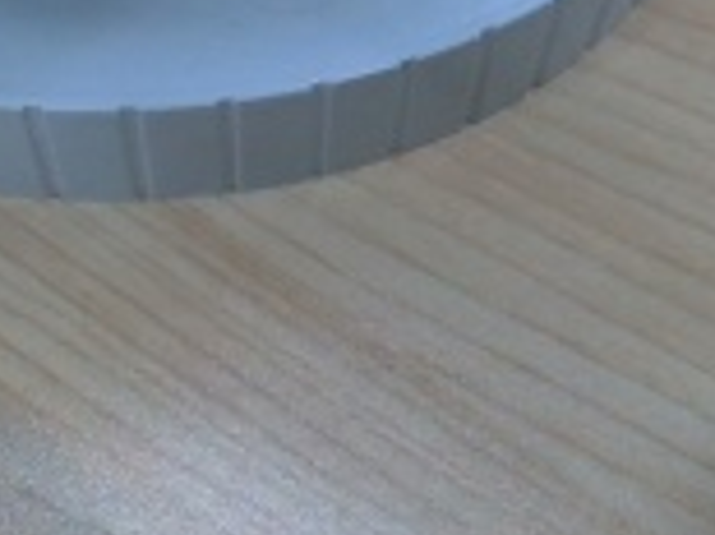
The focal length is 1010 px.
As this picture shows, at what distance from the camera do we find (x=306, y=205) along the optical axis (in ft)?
0.380

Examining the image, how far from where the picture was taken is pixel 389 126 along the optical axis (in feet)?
0.379

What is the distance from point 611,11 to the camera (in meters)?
0.129

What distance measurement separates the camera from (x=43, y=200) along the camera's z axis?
0.113 meters

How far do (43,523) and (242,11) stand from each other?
6.0 cm

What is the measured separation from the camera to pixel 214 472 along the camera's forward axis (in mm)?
98

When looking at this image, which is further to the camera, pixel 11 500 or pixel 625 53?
pixel 625 53

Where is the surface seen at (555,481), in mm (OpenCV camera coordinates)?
(19, 21, 101)

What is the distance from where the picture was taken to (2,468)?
0.096 m

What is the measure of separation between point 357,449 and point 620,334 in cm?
3.2

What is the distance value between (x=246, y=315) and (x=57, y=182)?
1.05 inches

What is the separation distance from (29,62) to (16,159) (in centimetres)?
1.1

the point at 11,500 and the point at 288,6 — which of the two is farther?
the point at 288,6

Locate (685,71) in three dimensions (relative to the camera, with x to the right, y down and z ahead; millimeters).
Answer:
(40, -24, 131)

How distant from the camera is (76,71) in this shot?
4.28 inches

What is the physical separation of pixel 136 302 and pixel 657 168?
62mm

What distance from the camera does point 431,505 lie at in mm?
98

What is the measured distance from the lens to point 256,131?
10.9 centimetres

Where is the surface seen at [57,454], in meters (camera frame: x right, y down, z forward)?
(-0.030, 0.019, 0.098)
